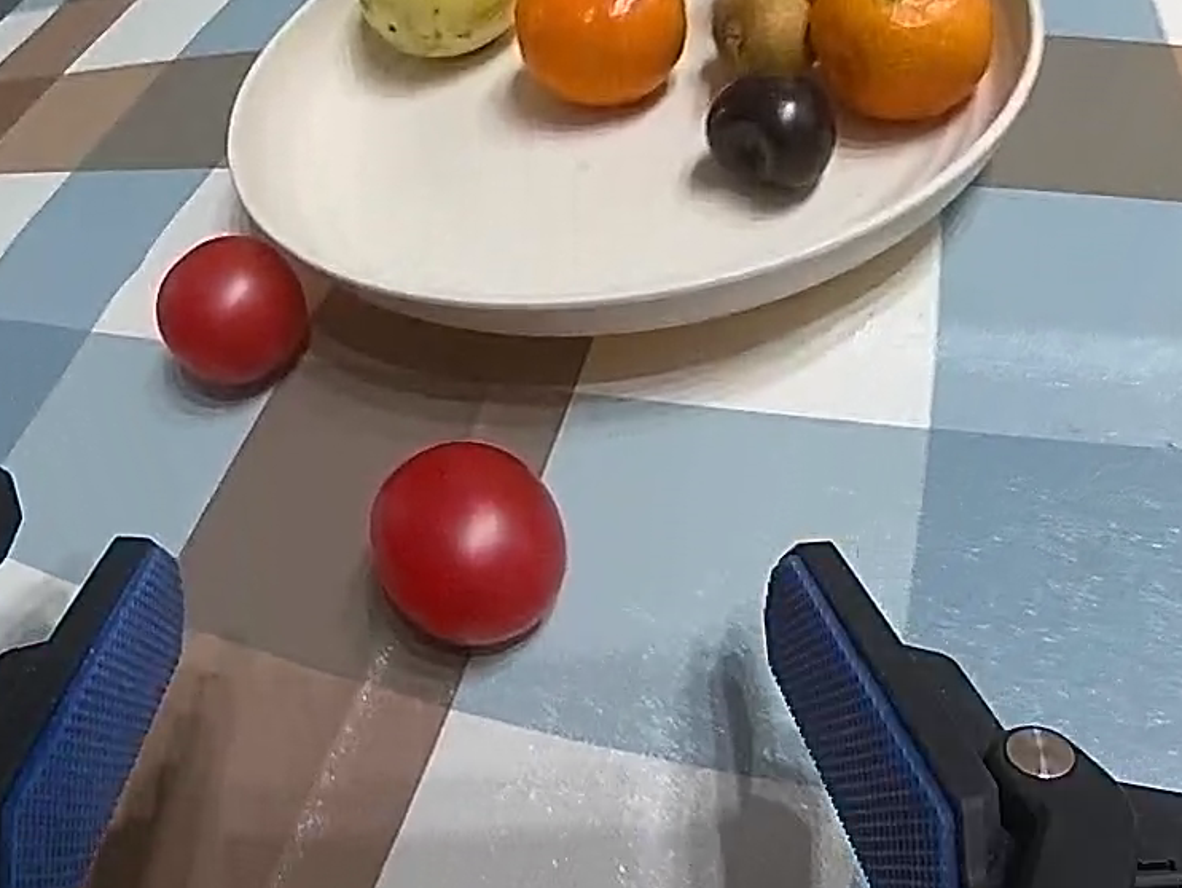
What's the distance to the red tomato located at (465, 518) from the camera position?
5.5 in
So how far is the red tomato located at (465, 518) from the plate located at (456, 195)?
4.3 in
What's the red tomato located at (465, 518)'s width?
1.2 in
